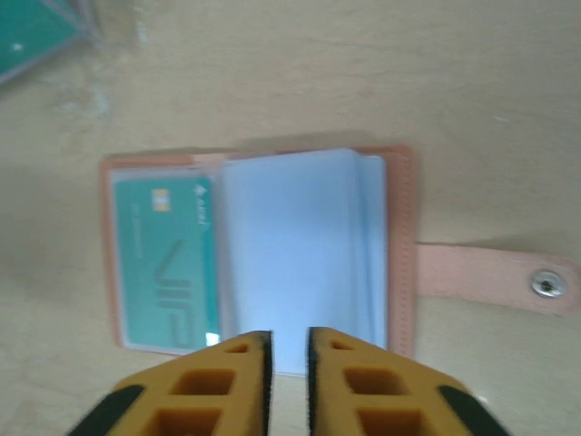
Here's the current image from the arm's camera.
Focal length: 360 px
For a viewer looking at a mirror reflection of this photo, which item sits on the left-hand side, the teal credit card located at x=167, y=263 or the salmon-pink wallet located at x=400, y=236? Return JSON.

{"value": "the salmon-pink wallet"}

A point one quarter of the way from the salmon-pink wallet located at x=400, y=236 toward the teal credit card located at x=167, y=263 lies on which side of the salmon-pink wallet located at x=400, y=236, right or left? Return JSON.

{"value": "left"}

